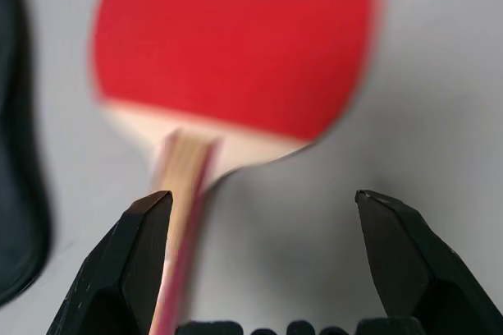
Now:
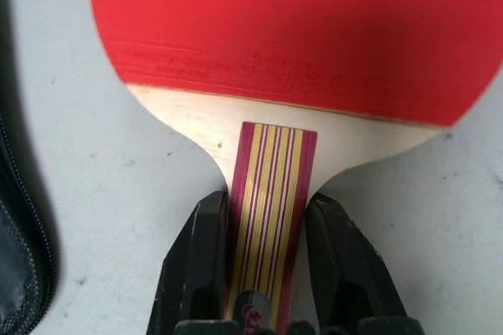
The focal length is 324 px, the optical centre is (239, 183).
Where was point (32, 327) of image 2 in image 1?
[30, 281]
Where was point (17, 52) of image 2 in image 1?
[38, 96]
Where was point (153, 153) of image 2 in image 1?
[117, 156]
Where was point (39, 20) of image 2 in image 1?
[53, 76]
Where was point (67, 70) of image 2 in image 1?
[67, 105]
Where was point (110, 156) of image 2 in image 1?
[90, 159]
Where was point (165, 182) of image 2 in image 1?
[124, 175]
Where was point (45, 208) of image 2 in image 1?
[46, 196]
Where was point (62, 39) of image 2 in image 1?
[65, 86]
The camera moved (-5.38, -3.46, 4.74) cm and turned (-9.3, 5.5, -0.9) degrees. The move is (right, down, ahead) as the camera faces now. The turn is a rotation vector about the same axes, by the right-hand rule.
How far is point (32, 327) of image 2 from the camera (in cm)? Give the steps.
Same point in image 1: (30, 281)
Lens distortion: small
Without the rotation = (30, 281) rotated by (9.3, -5.5, 0.9) degrees = (-10, 227)
Parallax in y = 227 − 327 = -100 px
Pixels from centre = 227 − 183 = 44 px
Depth = (focal length × move down − pixels from centre × move ahead) / parallax = (324 × (-3.46) − 44 × 4.74) / (-100) = (-1121.04 − 208.56) / (-100) = -1329.6 / (-100) = 13.3 cm
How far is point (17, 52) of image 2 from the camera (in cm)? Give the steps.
Same point in image 1: (38, 96)
Lens distortion: small
Without the rotation = (38, 96) rotated by (9.3, -5.5, 0.9) degrees = (-21, 24)
Parallax in x = -21 − 17 = -38 px
Pixels from centre = -21 − 239 = -260 px
Depth = (focal length × move right − pixels from centre × move ahead) / parallax = (324 × (-5.38) − (-260) × 4.74) / (-38) = (-1743.12 − (-1232.4)) / (-38) = -510.72 / (-38) = 13.4 cm
